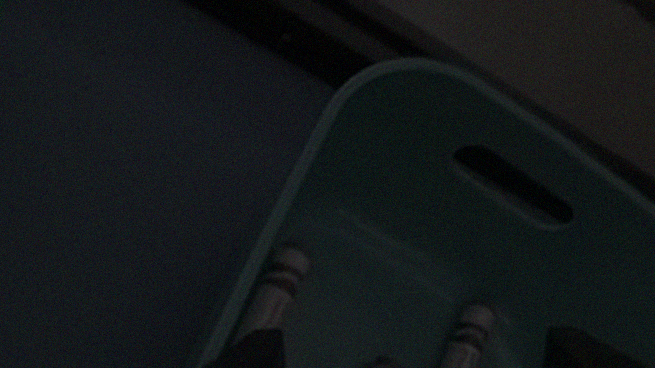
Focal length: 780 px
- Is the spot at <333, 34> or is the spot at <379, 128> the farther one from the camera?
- the spot at <333, 34>
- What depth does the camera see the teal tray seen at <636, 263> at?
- 0.180 metres
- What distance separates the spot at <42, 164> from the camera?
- 0.178 metres
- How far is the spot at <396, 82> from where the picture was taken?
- 0.156 metres
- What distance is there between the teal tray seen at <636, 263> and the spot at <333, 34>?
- 0.095 metres
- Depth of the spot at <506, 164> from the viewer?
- 0.180 metres
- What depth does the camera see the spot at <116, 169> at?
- 0.185 metres
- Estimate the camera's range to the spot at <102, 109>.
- 0.189 metres
